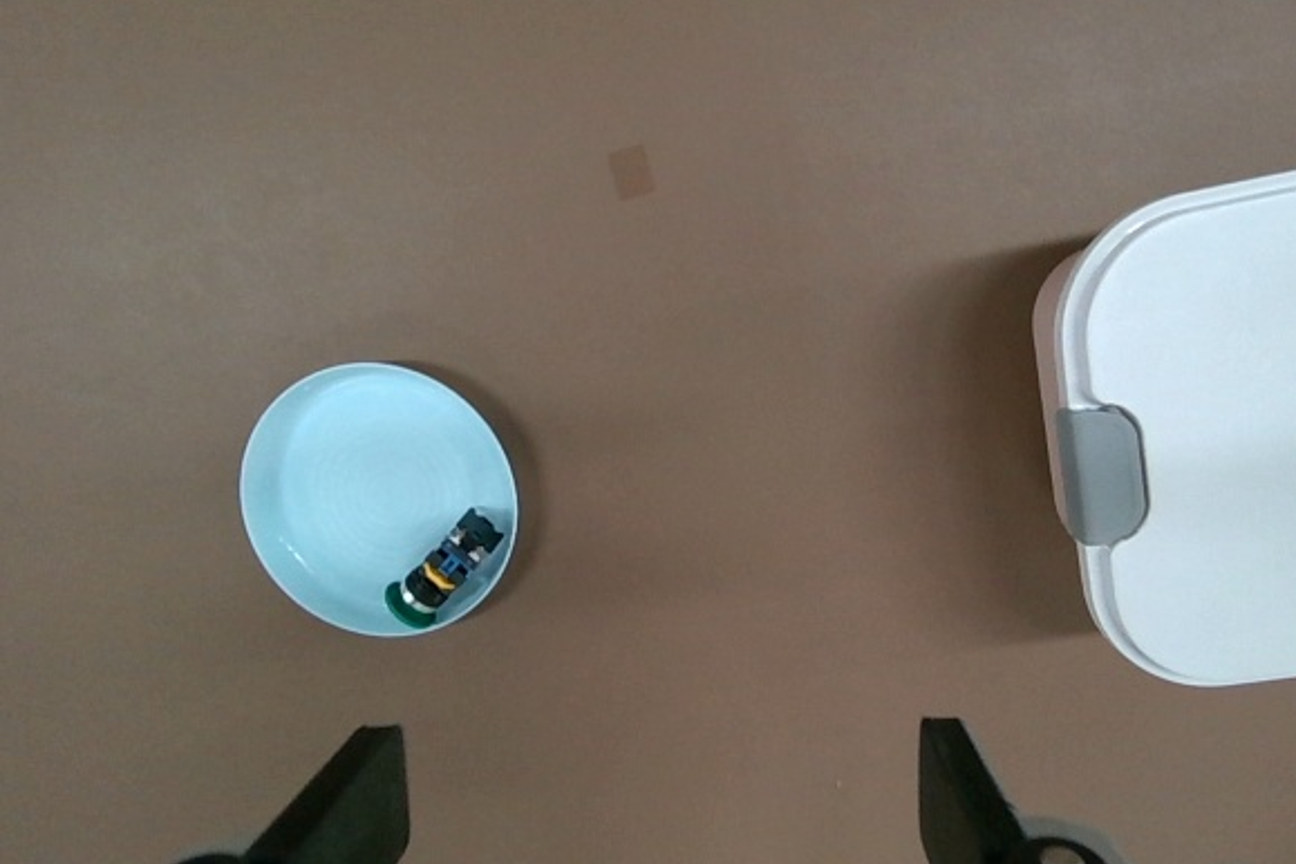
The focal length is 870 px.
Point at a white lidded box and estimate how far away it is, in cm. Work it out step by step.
Pixel: (1254, 444)
Edges: (1233, 184), (1233, 686)
Size in the image = 686 − 184 = 502 px
True size ≈ 23.3 cm
Depth = focal length × true size ÷ size in the image = 870 × 23.3 ÷ 502 = 40.4 cm
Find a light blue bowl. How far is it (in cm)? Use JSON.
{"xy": [339, 500], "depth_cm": 57.9}
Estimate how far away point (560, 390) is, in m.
0.562
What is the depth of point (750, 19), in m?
0.516
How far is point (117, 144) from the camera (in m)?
0.547
